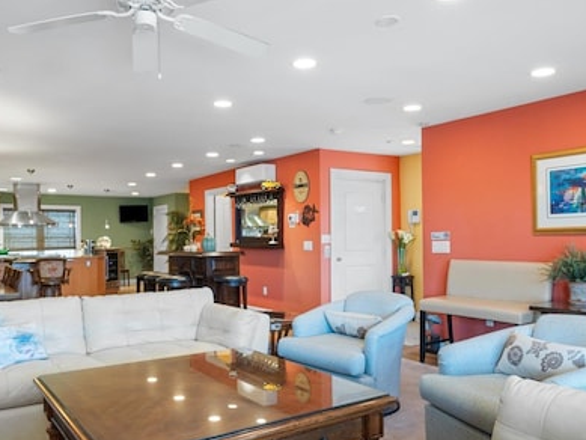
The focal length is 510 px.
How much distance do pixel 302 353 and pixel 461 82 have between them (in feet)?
8.12

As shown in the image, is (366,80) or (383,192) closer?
(366,80)

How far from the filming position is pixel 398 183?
25.6 feet

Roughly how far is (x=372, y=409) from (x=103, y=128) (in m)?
4.61

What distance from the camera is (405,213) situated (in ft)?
25.3

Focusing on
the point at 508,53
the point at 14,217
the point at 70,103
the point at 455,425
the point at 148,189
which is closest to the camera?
the point at 455,425

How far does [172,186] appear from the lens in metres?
11.6

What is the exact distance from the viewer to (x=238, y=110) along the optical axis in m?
4.93

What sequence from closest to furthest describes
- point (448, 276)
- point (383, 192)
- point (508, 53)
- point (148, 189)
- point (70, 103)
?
point (508, 53) < point (70, 103) < point (448, 276) < point (383, 192) < point (148, 189)

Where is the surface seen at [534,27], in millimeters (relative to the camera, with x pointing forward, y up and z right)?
(3142, 1135, 1419)

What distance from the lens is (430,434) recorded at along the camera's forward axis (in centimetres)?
270

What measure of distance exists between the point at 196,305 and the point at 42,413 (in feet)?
4.90

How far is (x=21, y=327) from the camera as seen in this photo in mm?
3193

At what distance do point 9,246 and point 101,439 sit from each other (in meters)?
12.6

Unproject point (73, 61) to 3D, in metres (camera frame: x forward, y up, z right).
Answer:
(3.43, 1.09, -1.51)

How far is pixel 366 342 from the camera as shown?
336 cm

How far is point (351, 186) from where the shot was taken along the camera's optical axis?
291 inches

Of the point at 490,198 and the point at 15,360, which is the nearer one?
the point at 15,360

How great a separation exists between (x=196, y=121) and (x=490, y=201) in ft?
10.1

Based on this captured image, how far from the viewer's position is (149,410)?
6.38ft

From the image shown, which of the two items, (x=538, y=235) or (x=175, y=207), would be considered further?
(x=175, y=207)

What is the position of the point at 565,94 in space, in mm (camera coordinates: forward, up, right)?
(4595, 1085, 2350)

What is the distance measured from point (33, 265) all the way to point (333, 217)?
437cm
